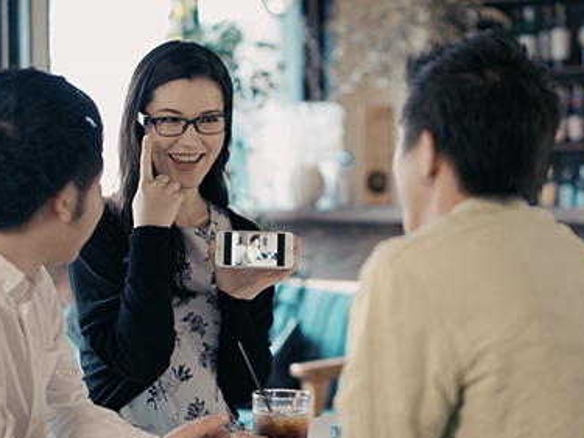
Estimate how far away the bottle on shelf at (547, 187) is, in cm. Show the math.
Edges: (552, 166), (546, 207)
Actual size ≈ 24.2 cm
Size in the image = √((552 - 546)² + (207 - 166)²) = 41 px
Focal length ≈ 740 px
Distance = focal length · actual size / size in the image = 740 · 24.2 / 41 = 436.8 cm
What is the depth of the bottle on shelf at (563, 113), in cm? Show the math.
Edges: (562, 85), (562, 141)
Actual size ≈ 33.6 cm
Size in the image = 141 - 85 = 56 px
Distance = focal length · actual size / size in the image = 740 · 33.6 / 56 = 444.0 cm
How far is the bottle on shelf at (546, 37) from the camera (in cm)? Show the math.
Edges: (547, 5), (543, 61)
Actual size ≈ 33.7 cm
Size in the image = √((547 - 543)² + (61 - 5)²) = 56 px
Distance = focal length · actual size / size in the image = 740 · 33.7 / 56 = 445.3 cm
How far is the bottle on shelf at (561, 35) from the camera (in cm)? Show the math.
Edges: (560, 2), (560, 67)
Actual size ≈ 38.5 cm
Size in the image = 67 - 2 = 65 px
Distance = focal length · actual size / size in the image = 740 · 38.5 / 65 = 438.3 cm
